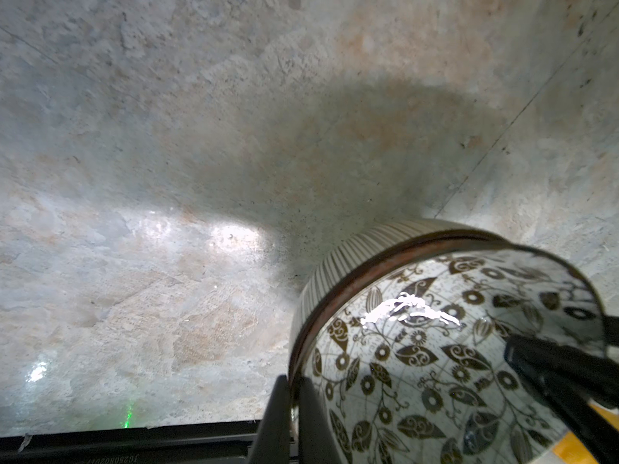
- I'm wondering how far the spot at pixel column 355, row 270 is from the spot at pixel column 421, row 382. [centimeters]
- ~9.9 cm.
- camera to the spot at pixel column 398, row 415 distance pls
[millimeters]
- ~141 mm.
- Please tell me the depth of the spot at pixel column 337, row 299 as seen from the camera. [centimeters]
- ~8.7 cm.
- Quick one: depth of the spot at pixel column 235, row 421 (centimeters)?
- ~19.9 cm.
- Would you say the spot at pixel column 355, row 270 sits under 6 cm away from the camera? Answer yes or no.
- No.
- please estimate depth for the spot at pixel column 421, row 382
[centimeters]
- ~14.7 cm.
